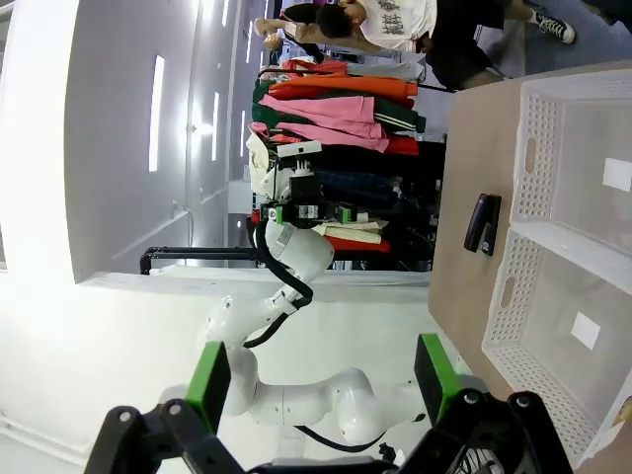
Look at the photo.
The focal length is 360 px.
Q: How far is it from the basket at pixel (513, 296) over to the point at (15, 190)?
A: 95.4 inches.
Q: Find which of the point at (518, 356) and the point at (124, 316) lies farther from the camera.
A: The point at (124, 316).
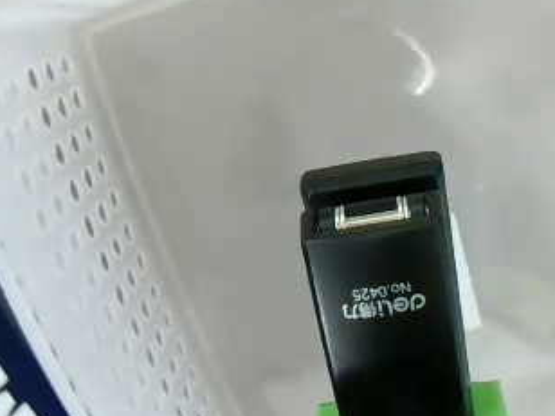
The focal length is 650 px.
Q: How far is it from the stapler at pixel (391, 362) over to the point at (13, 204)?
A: 4.3 inches.
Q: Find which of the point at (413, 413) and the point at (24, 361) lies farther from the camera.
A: The point at (24, 361).
